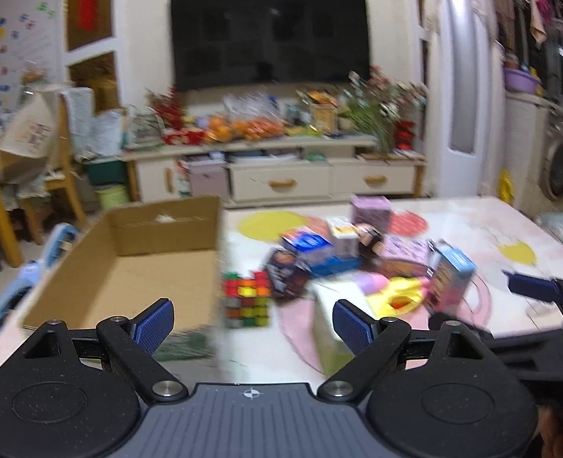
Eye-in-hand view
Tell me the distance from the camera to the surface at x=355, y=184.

1.44 meters

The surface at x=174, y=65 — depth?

1.43 meters

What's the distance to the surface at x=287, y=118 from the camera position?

1.56 meters

